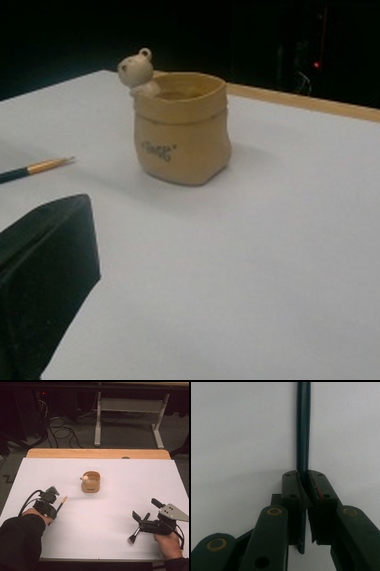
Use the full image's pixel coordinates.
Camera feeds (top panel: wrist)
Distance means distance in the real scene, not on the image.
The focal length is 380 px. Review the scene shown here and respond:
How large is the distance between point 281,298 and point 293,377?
4.8cm

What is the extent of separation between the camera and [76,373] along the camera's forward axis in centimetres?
18.7

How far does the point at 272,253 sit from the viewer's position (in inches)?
9.45

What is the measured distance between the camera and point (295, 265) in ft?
0.75

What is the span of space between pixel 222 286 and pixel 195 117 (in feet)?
0.43

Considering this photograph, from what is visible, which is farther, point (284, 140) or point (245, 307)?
point (284, 140)

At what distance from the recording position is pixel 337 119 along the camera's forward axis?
0.41 metres

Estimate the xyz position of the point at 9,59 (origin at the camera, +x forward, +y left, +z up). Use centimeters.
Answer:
(118.6, 52.5, 38.6)

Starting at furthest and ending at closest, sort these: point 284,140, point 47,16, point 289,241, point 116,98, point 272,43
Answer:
1. point 272,43
2. point 47,16
3. point 116,98
4. point 284,140
5. point 289,241

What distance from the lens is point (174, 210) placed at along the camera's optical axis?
29.6 cm

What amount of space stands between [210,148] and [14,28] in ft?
3.62

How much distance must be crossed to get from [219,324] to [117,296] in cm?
6.4

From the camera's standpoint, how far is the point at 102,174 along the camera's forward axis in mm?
358

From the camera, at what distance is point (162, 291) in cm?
22.5

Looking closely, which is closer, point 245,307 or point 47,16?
point 245,307

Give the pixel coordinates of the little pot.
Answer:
[183, 130]

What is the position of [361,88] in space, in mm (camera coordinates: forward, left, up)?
(1637, -795, 471)

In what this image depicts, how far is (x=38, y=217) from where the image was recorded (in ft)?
0.26
